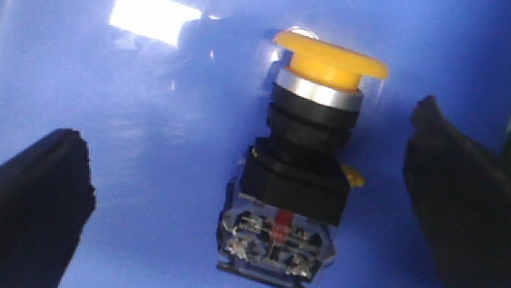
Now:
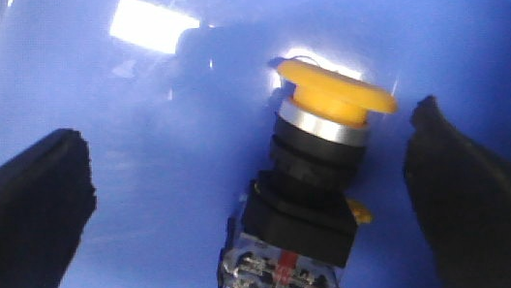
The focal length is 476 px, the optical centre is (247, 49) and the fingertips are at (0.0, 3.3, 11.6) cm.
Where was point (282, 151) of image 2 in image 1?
[278, 116]
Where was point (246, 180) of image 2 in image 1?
[244, 148]
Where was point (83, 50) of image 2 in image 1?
[84, 43]
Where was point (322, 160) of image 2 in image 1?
[317, 124]
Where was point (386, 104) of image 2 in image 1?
[378, 69]
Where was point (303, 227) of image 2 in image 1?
[298, 187]
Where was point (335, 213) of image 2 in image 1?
[329, 174]
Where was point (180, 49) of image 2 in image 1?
[182, 41]
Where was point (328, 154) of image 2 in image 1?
[323, 118]
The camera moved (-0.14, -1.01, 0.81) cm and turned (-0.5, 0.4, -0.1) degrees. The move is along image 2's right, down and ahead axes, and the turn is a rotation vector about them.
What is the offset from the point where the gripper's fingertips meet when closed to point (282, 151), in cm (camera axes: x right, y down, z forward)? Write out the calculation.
Same point in image 1: (278, 116)
Lens distortion: small
With the camera's turn undone = (278, 116) rotated by (0.5, -0.4, 0.1) degrees = (275, 112)
Shift in y = 112 − 151 = -39 px
Pixels from centre = 112 − 49 = 63 px
Depth = (focal length × move down − pixels from centre × move ahead) ÷ shift = (476 × (-1.01) − 63 × 0.81) ÷ (-39) = (-480.76 − 51.03) ÷ (-39) = -531.79 ÷ (-39) = 13.6 cm
Right of the camera = (x − centre x) × depth ÷ focal length = (282 − 247) × 13.6 ÷ 476 = 1.0 cm
Down from the camera = (y − centre y) × depth ÷ focal length = (151 − 49) × 13.6 ÷ 476 = 2.9 cm
Offset = (right, down, depth) − fingertips = (1.0, 2.9, 13.6) − (0.0, 3.3, 11.6) = (1.0, -0.4, 2.0) cm
If I closed now, would that point be between the fingertips? no
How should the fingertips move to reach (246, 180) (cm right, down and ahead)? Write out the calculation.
Same point in image 1: (244, 148)
Lens distortion: small
With the camera's turn undone = (244, 148) rotated by (0.5, -0.4, 0.1) degrees = (241, 144)
Shift in y = 144 − 180 = -36 px
Pixels from centre = 144 − 49 = 95 px
Depth = (focal length × move down − pixels from centre × move ahead) ÷ shift = (476 × (-1.01) − 95 × 0.81) ÷ (-36) = (-480.76 − 76.95) ÷ (-36) = -557.71 ÷ (-36) = 15.5 cm
Right of the camera = (x − centre x) × depth ÷ focal length = (246 − 247) × 15.5 ÷ 476 = 0.0 cm
Down from the camera = (y − centre y) × depth ÷ focal length = (180 − 49) × 15.5 ÷ 476 = 4.3 cm
Offset = (right, down, depth) − fingertips = (0.0, 4.3, 15.5) − (0.0, 3.3, 11.6) = (0.0, 1.0, 3.9) cm
If I closed now, would that point be between the fingertips? no
